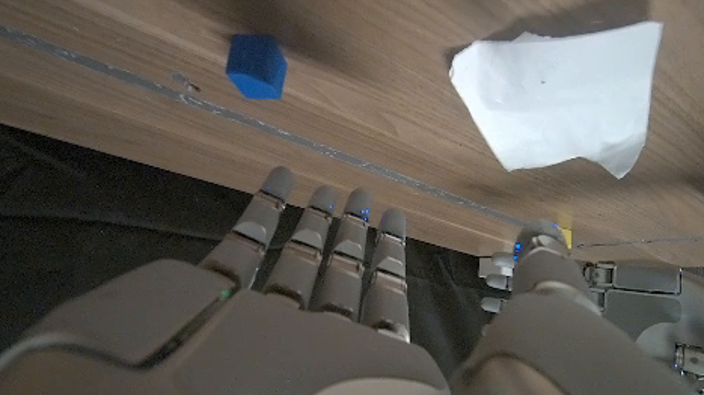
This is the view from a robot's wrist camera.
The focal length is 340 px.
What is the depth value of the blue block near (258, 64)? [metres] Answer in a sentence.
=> In this image, the depth of the blue block near (258, 64) is roughly 0.198 metres.
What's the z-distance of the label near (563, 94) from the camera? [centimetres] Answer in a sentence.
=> In camera coordinates, the label near (563, 94) has a depth of 20.4 centimetres.
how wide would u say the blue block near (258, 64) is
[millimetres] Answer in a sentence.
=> Width-wise, the blue block near (258, 64) comes in at 36 millimetres.
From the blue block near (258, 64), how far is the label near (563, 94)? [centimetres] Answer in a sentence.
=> A string stretched from the blue block near (258, 64) to the label near (563, 94) would measure 18.4 centimetres.
